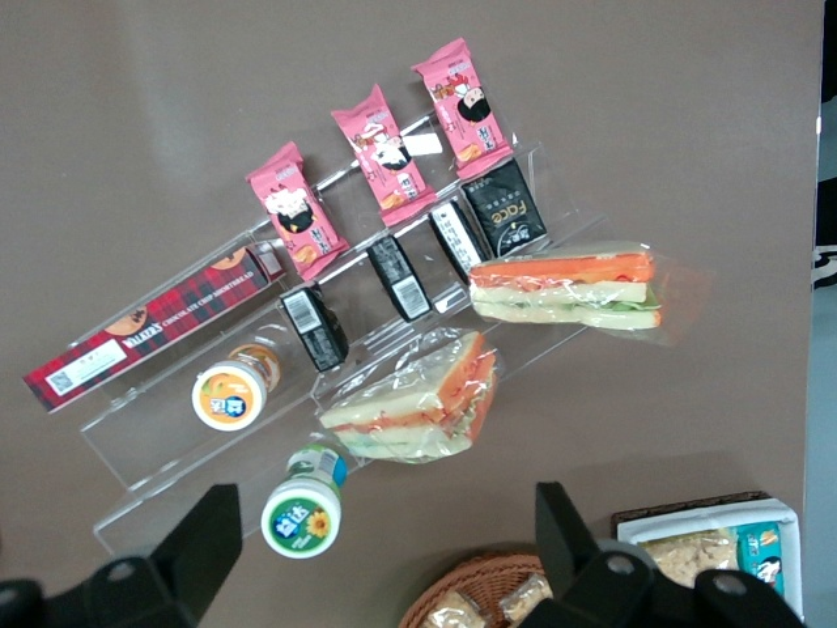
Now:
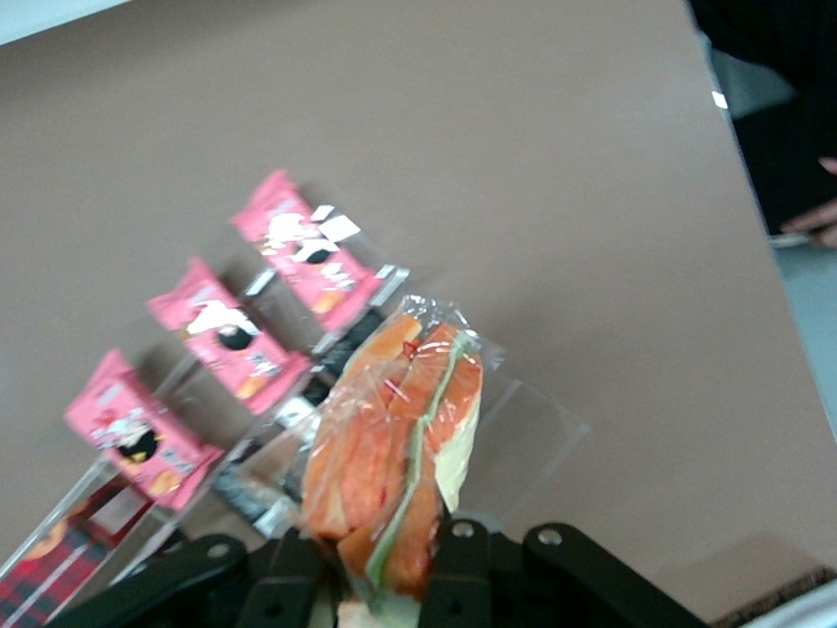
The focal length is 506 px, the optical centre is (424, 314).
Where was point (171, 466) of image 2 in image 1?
[316, 243]
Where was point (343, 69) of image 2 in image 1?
out of view
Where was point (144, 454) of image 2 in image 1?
[296, 228]
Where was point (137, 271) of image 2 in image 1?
[315, 90]
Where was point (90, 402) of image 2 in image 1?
[272, 174]
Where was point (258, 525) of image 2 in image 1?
[392, 288]
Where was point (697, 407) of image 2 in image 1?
[710, 339]
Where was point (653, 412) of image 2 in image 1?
[674, 331]
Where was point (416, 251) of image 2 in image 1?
[536, 143]
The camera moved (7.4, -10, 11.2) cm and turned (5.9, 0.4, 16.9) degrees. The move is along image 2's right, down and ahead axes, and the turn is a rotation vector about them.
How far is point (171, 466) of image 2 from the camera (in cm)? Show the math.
Match in image 1: (316, 243)
Lens distortion: small
Without the rotation = (316, 243) rotated by (-5.9, -0.4, -16.9) degrees = (305, 329)
Parallax in y = 329 - 466 = -137 px
Pixels from centre = 329 - 314 = 15 px
Depth = (focal length * move down - pixels from centre * move ahead) / parallax = (506 * (-10) - 15 * 11.2) / (-137) = (-5060 - 168) / (-137) = -5228 / (-137) = 38.2 cm
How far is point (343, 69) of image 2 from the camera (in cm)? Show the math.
Match in image 1: out of view, so can't triangulate
Depth by eye ~ 44.2 cm
